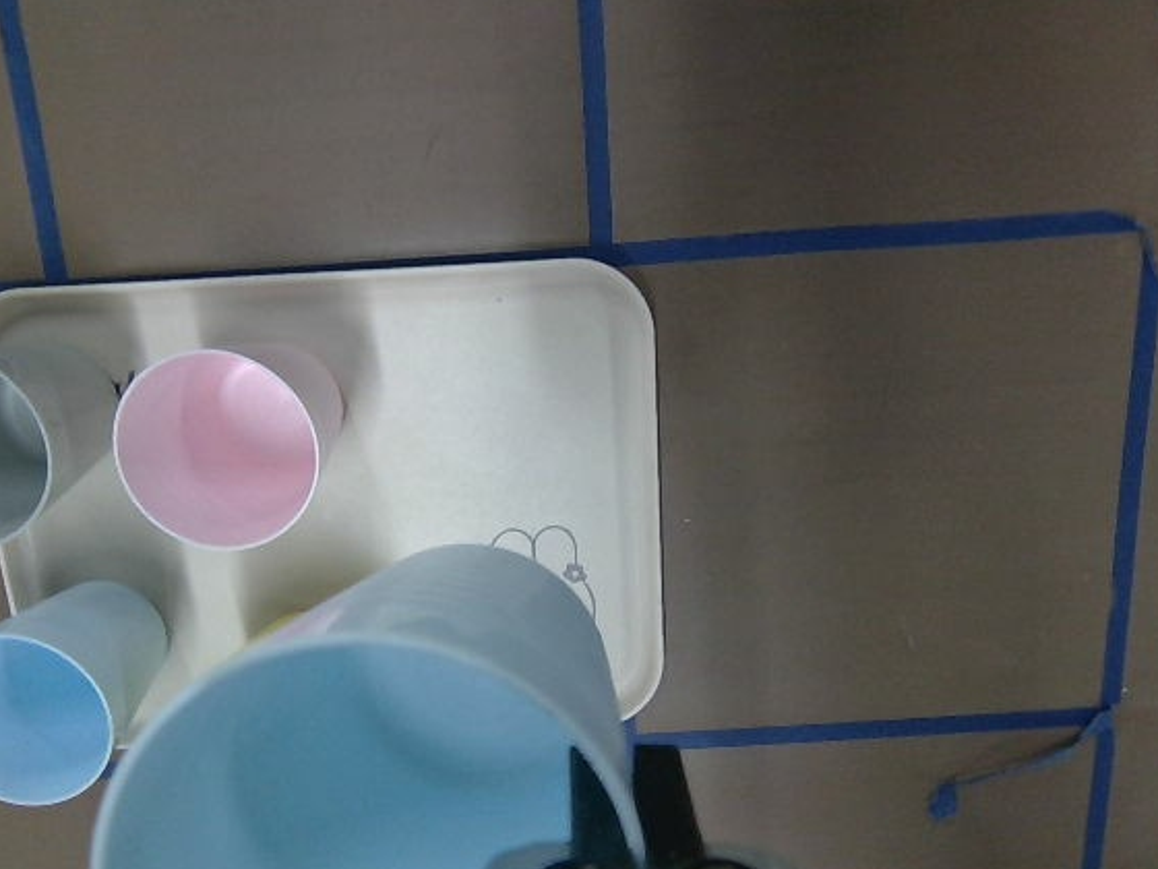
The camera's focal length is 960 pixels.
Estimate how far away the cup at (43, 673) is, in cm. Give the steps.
Actual size ~ 7.5 cm
Edge pixels: (15, 616), (96, 779)
Size in pixels = sqrt((96 - 15)**2 + (779 - 616)**2) = 182 px
Depth = focal length * actual size / size in pixels = 960 * 7.5 / 182 = 39.6 cm
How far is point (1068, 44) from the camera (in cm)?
39.5
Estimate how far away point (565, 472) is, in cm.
44.2
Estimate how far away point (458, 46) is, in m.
0.396
